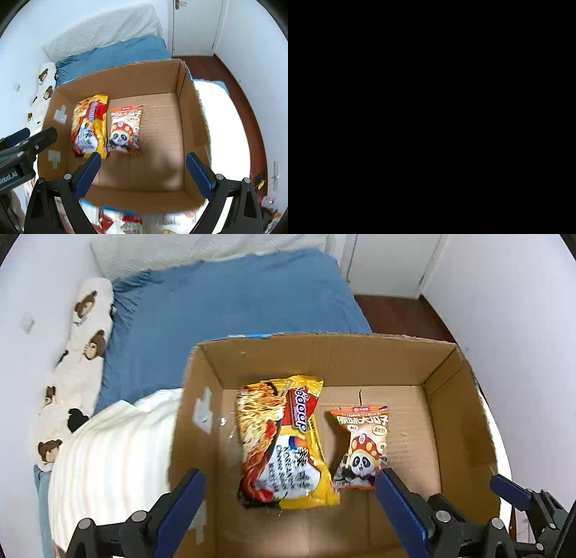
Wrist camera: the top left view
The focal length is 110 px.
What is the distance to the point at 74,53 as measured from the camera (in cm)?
105.3

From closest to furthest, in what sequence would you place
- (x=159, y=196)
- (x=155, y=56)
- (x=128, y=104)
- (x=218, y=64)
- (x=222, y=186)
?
(x=222, y=186) < (x=159, y=196) < (x=128, y=104) < (x=155, y=56) < (x=218, y=64)

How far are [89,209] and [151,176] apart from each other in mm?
198

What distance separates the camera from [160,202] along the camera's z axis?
0.143 m

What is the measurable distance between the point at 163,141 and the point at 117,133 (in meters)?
0.100

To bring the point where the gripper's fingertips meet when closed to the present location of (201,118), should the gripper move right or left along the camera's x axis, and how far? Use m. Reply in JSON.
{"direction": "right", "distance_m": 0.083}

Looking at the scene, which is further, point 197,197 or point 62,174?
point 62,174

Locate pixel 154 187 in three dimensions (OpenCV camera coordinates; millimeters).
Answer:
(24, 138, 204)

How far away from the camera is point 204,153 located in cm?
13.2

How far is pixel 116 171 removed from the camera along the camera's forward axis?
23.1cm

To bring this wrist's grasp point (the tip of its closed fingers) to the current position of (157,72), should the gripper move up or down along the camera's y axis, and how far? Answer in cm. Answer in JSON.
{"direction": "up", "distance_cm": 14.0}

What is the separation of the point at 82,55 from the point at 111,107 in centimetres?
126.8

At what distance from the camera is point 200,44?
1.292 meters

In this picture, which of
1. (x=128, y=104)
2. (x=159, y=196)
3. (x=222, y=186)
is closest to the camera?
(x=222, y=186)

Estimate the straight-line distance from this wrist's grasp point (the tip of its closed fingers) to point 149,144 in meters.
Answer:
0.113

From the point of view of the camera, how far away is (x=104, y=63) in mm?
910

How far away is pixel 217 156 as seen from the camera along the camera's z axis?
202mm

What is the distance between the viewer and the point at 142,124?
0.850 ft

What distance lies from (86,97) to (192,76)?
1.445m

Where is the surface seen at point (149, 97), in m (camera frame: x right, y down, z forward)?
(0.016, -0.062, 0.280)

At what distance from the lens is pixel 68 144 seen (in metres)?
0.274

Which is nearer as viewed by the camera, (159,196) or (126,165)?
(159,196)

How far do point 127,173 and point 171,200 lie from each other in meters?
0.116

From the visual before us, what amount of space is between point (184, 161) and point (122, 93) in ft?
0.716

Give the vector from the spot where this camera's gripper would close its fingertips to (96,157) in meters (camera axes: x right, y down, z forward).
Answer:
(-0.046, -0.003, -0.033)

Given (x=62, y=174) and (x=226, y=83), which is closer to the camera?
(x=62, y=174)

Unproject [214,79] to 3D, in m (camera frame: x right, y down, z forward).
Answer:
(1.019, -0.614, 1.271)
